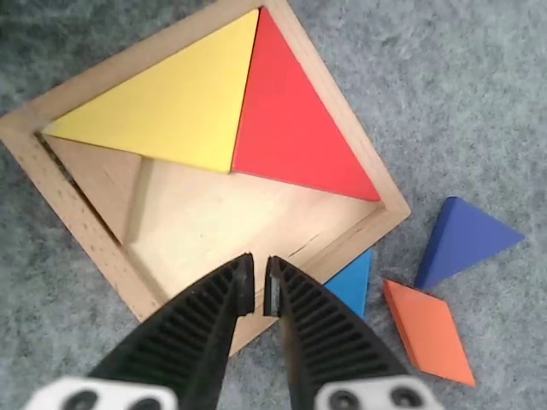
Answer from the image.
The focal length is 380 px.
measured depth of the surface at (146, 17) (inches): 6.2
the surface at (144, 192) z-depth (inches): 6.0
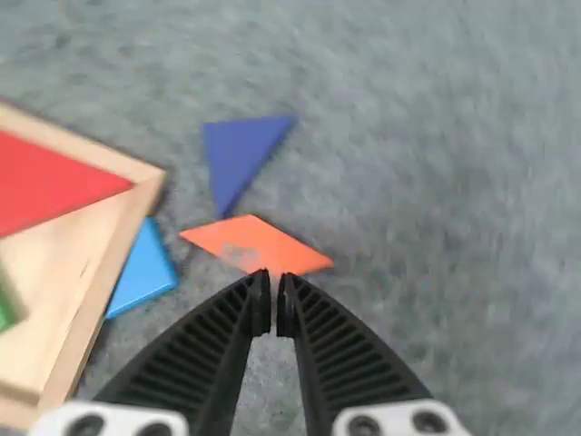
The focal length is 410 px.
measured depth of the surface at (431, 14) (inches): 9.8
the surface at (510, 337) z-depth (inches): 8.7
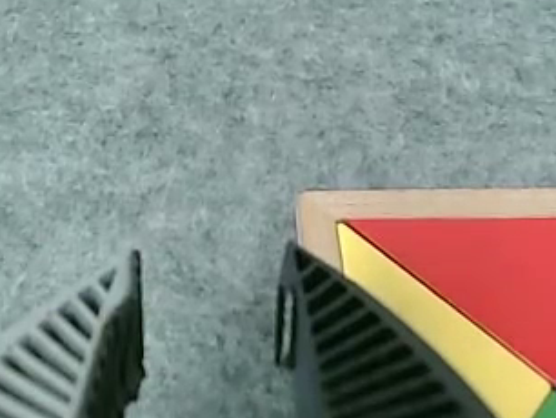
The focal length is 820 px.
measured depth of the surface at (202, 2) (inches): 11.2
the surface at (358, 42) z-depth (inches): 11.1
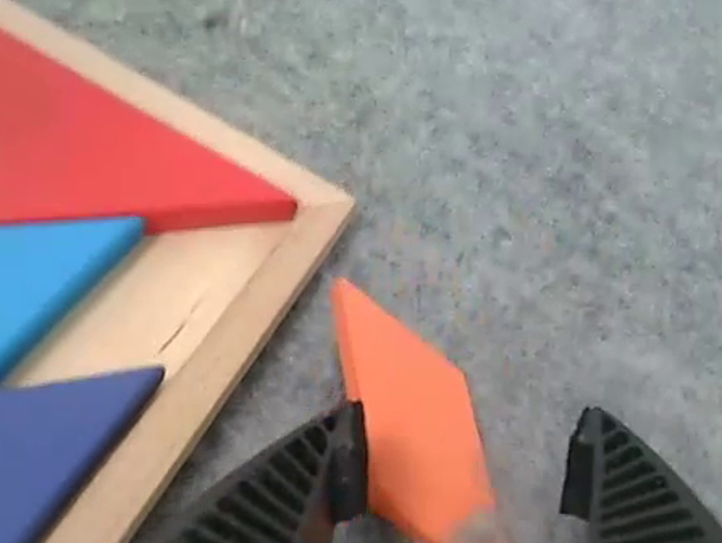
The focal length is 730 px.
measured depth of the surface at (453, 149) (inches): 8.1
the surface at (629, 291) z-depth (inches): 7.7
